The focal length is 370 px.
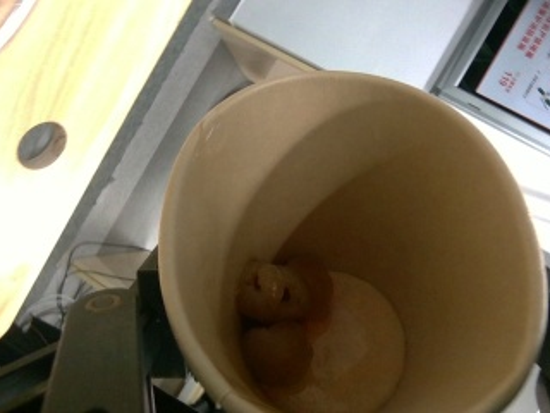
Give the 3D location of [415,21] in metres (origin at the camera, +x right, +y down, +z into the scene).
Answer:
(0.523, -0.689, 1.358)

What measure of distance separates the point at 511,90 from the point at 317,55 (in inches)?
28.08

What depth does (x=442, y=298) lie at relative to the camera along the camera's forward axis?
0.338ft

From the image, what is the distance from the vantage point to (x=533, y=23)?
4.101 ft

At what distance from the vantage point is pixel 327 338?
0.129 metres

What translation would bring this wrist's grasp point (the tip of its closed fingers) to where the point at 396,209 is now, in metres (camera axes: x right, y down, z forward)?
(0.025, -0.006, 0.008)

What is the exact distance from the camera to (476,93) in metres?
1.291

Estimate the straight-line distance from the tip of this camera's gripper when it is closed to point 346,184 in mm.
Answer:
22

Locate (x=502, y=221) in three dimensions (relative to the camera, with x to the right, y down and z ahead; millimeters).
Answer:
(50, 3, 79)

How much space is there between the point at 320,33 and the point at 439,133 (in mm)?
1505

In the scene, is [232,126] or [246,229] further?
[246,229]

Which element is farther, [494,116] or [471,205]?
[494,116]

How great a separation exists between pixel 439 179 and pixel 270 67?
168.7 centimetres

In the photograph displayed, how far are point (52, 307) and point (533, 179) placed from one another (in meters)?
1.970

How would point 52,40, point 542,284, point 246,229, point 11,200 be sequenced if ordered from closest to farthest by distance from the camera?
point 542,284 → point 246,229 → point 52,40 → point 11,200

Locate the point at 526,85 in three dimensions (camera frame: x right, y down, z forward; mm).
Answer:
(884, -426, 1256)

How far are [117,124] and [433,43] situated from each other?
1.292m

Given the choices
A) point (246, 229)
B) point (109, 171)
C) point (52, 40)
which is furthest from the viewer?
point (109, 171)

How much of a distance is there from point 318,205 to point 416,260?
0.127ft

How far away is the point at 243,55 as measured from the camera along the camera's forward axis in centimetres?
172.4

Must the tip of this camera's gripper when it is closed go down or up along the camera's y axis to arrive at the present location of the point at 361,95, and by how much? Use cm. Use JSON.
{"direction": "up", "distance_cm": 3.4}

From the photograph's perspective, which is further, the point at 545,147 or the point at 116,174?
the point at 116,174

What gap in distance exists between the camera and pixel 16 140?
0.328 metres

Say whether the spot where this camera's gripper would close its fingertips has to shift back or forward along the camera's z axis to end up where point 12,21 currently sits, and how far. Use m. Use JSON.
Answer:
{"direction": "forward", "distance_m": 0.032}

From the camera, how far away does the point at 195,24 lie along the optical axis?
57.31 inches

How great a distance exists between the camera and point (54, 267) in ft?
4.935

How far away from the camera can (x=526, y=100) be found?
4.126 ft
